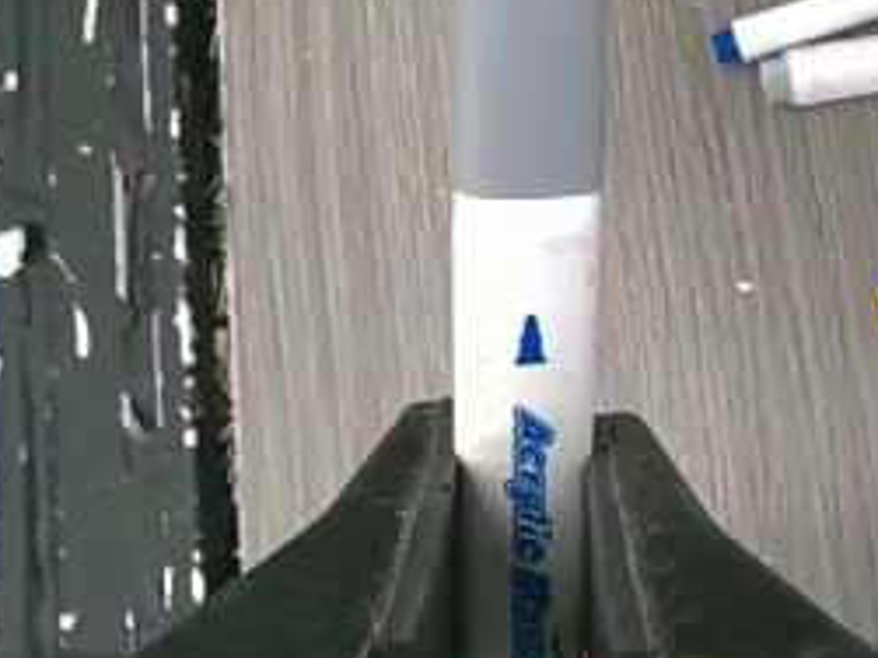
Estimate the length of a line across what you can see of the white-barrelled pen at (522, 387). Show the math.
True span ≈ 1.2 cm
Opposite edges: (455, 387), (591, 388)
Span in pixels = sqrt((591 - 455)^2 + (388 - 387)^2) = 136 px
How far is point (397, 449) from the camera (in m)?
0.127
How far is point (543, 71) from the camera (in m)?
0.109
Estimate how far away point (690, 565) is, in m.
0.097
